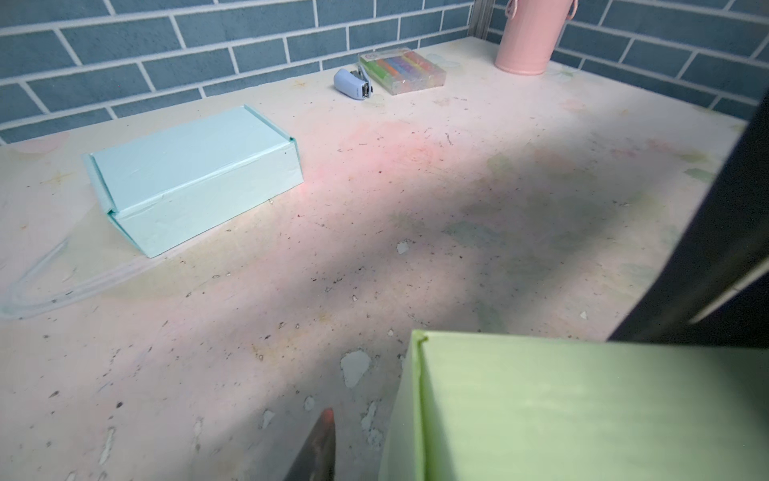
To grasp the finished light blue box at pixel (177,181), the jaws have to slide left.
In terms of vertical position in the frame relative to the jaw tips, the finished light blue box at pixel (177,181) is further up.
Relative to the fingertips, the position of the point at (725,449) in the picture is lower.
